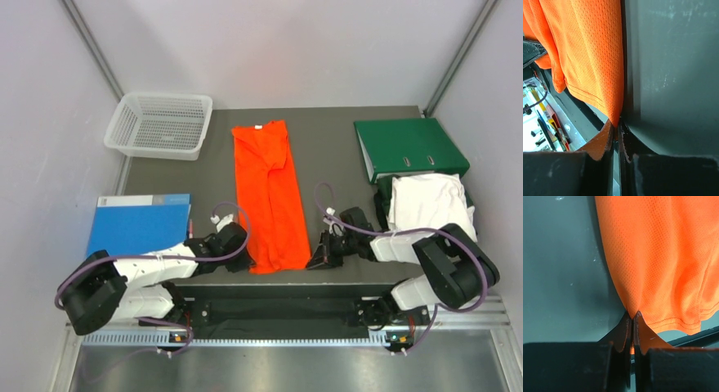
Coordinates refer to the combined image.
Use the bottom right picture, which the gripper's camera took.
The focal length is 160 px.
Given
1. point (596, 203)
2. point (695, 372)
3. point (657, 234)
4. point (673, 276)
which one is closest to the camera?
point (695, 372)

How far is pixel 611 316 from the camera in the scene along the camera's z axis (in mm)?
144

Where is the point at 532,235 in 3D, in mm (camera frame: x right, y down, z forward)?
(-49, -32, 90)

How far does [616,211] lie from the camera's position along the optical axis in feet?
0.308

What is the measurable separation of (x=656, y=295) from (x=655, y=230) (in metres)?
0.056

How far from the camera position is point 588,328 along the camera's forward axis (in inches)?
5.50

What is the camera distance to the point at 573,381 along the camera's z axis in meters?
0.030

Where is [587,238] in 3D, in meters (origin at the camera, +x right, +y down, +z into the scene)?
(-0.021, -0.035, 0.103)

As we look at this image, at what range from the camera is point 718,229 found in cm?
13.2

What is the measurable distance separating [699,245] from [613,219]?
0.080 m

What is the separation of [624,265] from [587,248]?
0.026 m

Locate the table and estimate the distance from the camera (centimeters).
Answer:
(548, 269), 10.3 centimeters

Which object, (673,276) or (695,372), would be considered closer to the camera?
(695,372)

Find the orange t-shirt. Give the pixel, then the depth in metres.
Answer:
(670, 257), 0.129 metres

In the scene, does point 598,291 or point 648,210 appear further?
point 598,291

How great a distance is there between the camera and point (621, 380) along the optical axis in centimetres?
6.0

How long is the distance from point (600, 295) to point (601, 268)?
23mm

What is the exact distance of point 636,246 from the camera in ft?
0.359

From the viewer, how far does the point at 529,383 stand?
31 mm
